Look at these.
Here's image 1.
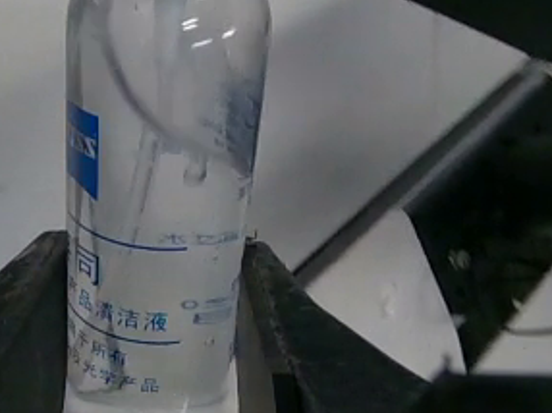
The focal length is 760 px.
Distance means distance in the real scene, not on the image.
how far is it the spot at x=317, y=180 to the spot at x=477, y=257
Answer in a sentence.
It's about 13.7 cm.
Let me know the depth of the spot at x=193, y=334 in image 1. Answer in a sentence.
The camera is 12.8 cm from the spot at x=193, y=334 in image 1.
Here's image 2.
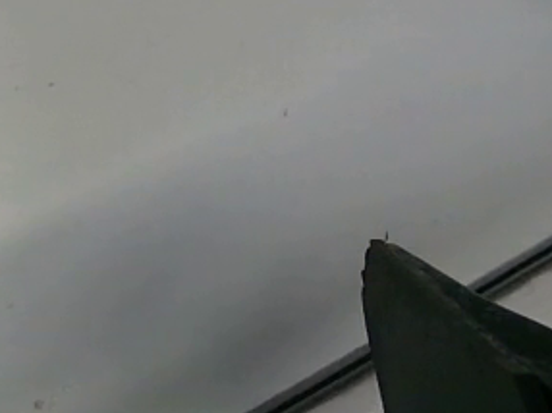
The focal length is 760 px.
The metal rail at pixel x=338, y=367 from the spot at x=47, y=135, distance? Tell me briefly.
approx 16.3 cm
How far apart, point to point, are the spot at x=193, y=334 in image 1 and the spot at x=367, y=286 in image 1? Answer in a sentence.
It comes to 30.3 cm.
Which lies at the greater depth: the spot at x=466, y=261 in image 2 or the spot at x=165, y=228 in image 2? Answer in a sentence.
That would be the spot at x=466, y=261 in image 2.
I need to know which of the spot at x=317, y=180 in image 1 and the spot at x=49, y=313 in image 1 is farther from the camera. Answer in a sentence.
I think the spot at x=317, y=180 in image 1.
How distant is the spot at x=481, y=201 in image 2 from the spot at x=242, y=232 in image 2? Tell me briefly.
About 12.0 cm, straight-line.
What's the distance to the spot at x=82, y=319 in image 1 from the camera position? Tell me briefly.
Somewhere near 12.8 cm.
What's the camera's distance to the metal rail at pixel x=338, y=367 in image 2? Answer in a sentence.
It's 34.7 cm away.
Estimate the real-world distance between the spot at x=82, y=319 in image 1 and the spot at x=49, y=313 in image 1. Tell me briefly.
Just about 1.5 cm.
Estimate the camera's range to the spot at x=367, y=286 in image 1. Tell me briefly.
Looks like 42.4 cm.
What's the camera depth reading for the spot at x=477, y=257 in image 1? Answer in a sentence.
It's roughly 48.7 cm from the lens.
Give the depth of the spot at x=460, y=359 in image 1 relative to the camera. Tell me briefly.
Estimated at 47.4 cm.
